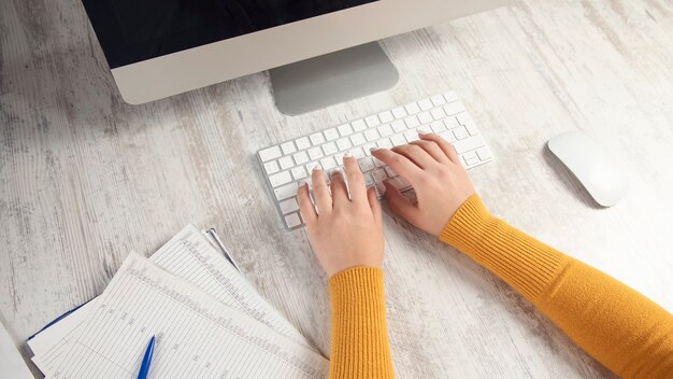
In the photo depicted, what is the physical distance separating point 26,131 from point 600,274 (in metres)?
0.73

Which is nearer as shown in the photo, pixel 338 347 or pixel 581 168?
pixel 338 347

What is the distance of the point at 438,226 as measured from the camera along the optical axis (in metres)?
0.66

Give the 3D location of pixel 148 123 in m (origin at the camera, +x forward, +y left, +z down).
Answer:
(0.73, 0.25, -0.09)

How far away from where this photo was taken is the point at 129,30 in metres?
0.56

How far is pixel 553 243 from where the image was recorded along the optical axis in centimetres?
68

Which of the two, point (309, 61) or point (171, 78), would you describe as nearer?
point (171, 78)

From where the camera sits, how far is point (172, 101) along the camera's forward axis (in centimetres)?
75

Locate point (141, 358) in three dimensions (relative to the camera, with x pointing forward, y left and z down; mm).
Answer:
(559, 200, 173)

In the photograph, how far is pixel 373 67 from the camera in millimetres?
796

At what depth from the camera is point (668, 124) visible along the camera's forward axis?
0.79m

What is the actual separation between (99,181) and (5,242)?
12 centimetres

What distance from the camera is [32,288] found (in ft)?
1.96

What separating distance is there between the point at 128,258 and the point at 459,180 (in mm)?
405

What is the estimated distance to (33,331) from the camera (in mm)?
570

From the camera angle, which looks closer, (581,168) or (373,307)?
(373,307)

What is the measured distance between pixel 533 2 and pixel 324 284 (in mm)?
603

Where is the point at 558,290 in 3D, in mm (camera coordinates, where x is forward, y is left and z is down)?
(620, -253, 115)

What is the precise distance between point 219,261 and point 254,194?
10 cm

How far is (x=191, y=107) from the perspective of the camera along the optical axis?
29.6 inches

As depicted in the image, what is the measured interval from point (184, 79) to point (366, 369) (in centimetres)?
39
